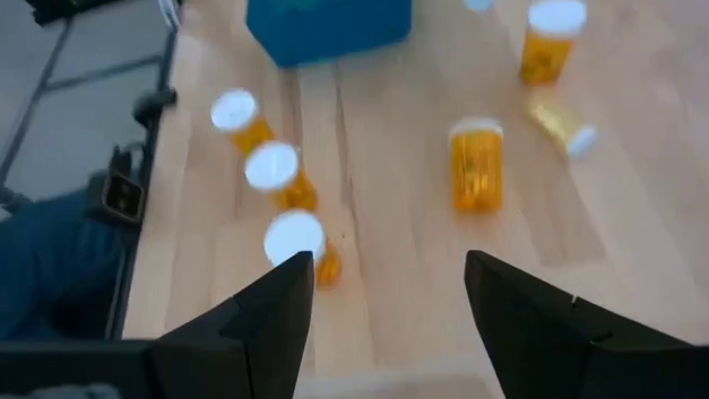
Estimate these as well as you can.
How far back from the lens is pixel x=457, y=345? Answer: 268 mm
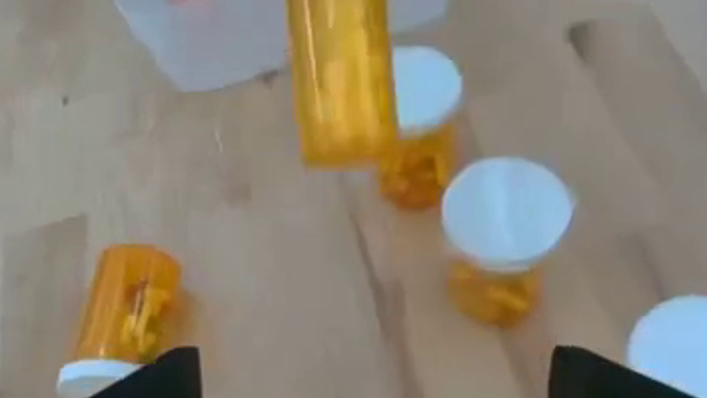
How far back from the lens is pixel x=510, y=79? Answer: 359 mm
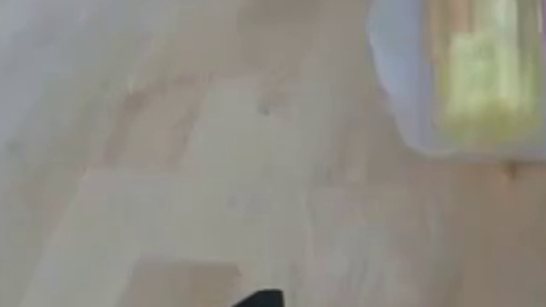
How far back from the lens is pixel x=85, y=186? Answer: 334 mm
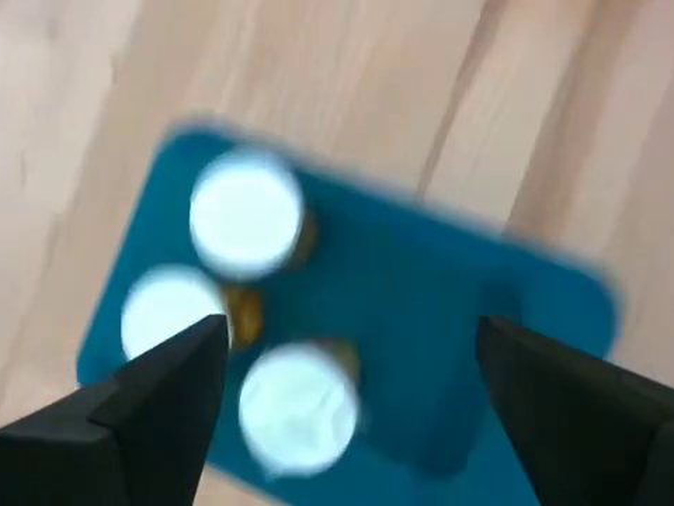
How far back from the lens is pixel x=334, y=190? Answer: 233 mm
